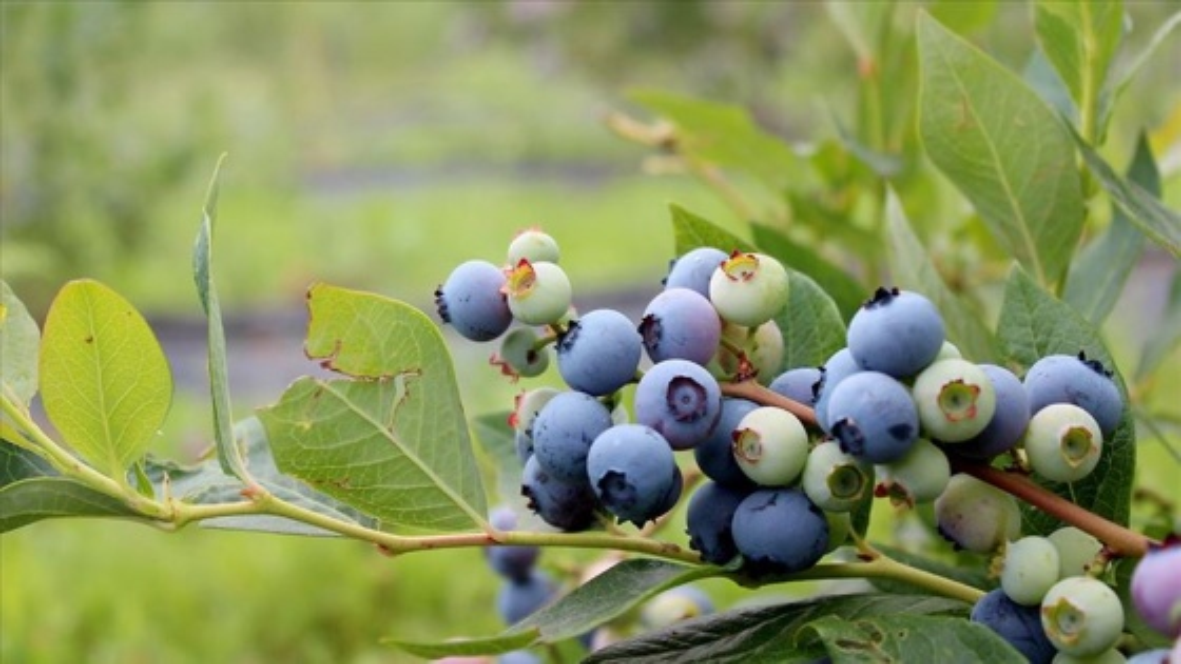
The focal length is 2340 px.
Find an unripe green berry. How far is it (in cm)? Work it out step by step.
Pixel: (954, 399)
Edge pixels: (943, 361), (964, 439)
Apparent size = √((964 - 943)² + (439 - 361)²) = 81 px
Actual size ≈ 1.2 cm
Distance from the camera = focal length · actual size / apparent size = 2340 · 1.2 / 81 = 34.7 cm
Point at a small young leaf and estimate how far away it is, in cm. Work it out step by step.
Pixel: (214, 332)
Edge pixels: (218, 159), (230, 475)
Apparent size = √((230 - 218)² + (475 - 159)²) = 316 px
Actual size ≈ 5.2 cm
Distance from the camera = focal length · actual size / apparent size = 2340 · 5.2 / 316 = 38.5 cm
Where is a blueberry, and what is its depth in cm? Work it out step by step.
Pixel: (895, 334)
Edge pixels: (848, 340), (941, 325)
Apparent size = √((941 - 848)² + (340 - 325)²) = 94 px
Actual size ≈ 1.4 cm
Distance from the camera = focal length · actual size / apparent size = 2340 · 1.4 / 94 = 34.9 cm
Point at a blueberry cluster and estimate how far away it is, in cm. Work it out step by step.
Pixel: (772, 445)
Edge pixels: (443, 319), (1095, 547)
Apparent size = √((1095 - 443)² + (547 - 319)²) = 691 px
Actual size ≈ 10.6 cm
Distance from the camera = focal length · actual size / apparent size = 2340 · 10.6 / 691 = 35.9 cm
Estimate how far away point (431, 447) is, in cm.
39.4
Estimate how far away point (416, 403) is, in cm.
38.8
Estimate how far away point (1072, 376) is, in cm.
36.4
